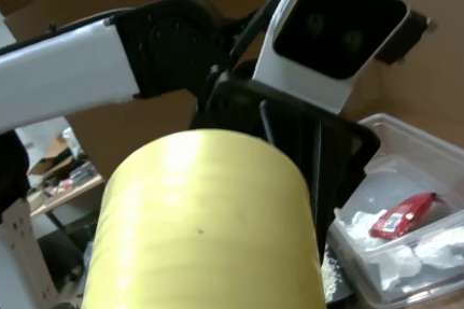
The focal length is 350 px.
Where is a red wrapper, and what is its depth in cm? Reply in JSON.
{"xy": [404, 215], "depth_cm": 47.9}
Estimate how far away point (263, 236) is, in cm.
8.3
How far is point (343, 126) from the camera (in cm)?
16.6
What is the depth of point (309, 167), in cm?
15.2
